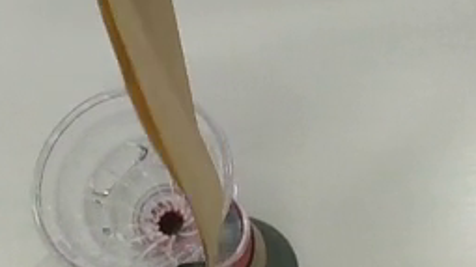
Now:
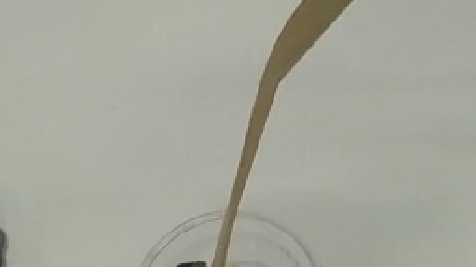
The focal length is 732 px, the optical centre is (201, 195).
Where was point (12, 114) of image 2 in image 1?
out of view
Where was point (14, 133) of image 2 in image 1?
out of view
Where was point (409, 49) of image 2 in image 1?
out of view
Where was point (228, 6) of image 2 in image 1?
out of view
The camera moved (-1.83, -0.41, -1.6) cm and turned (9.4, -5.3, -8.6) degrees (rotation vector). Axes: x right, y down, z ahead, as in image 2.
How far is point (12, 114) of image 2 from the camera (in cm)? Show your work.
Same point in image 1: out of view, so can't triangulate
Estimated depth ≈ 81.4 cm
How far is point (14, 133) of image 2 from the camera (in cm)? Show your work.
Same point in image 1: out of view, so can't triangulate
Estimated depth ≈ 79.9 cm
